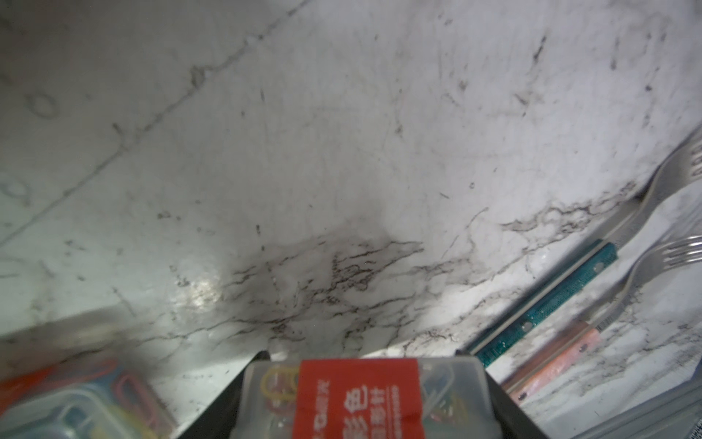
> the depth at the pink-handled fork at [551, 356]? Round it.
approx. 15 cm
> the depth at the green-handled fork at [551, 299]? Round it.
approx. 13 cm
> the depth at the surface at [389, 355]? Round it.
approx. 12 cm
> the depth at the surface at [275, 386]? Round it.
approx. 6 cm
> the depth at the surface at [610, 240]? Round it.
approx. 13 cm
> the depth at the surface at [127, 248]? Round it.
approx. 7 cm
> What's the length of the vector from the pink-handled fork at [551, 356] to the surface at [610, 240]? Round it.
approx. 7 cm
